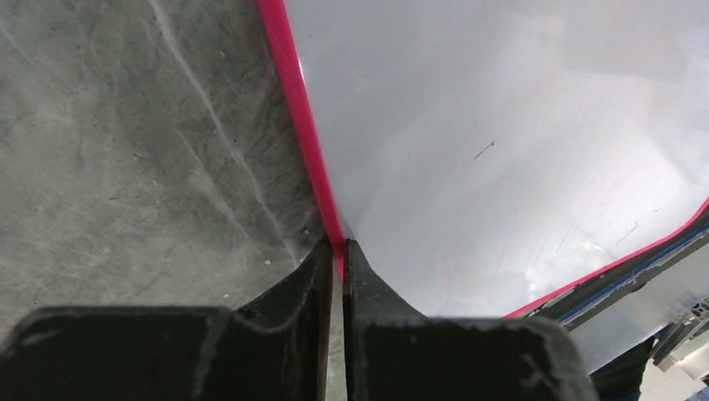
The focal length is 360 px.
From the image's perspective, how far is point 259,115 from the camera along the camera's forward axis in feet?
0.339

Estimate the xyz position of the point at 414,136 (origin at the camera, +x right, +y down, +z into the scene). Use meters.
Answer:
(0.022, -0.024, 0.132)

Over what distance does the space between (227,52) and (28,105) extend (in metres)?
0.046

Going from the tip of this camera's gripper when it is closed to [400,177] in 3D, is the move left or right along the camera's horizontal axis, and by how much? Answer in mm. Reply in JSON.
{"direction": "right", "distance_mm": 24}

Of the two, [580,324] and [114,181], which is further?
[580,324]

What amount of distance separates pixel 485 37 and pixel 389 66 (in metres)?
0.034

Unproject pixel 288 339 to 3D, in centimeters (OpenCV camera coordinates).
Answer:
(-0.9, 1.8, 4.7)

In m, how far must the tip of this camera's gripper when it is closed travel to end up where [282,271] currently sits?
0.026

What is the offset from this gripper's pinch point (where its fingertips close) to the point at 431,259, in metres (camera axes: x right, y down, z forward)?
(0.047, 0.012, 0.040)

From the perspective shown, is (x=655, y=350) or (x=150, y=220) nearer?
(x=150, y=220)

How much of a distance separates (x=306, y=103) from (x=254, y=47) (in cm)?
2.1

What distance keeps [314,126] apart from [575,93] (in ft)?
0.373

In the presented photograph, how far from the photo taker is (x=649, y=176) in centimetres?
22.6

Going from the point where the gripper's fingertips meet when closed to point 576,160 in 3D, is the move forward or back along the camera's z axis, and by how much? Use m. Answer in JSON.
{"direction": "forward", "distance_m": 0.033}

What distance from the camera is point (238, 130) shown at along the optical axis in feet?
0.341

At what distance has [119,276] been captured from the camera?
121mm

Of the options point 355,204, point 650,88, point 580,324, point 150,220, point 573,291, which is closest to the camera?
point 150,220

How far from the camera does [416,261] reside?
186 millimetres

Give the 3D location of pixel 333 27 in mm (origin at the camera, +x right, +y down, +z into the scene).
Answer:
(-5, -47, 96)

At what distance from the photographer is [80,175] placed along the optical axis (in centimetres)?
9.5

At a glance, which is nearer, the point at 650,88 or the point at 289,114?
the point at 289,114

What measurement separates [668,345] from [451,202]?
1.003 meters

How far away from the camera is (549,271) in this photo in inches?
10.16

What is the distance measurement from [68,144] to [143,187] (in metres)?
0.021

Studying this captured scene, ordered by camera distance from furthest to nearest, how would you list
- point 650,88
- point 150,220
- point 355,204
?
point 650,88 → point 355,204 → point 150,220

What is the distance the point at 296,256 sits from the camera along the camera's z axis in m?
0.148

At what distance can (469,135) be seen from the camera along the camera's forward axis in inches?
5.60
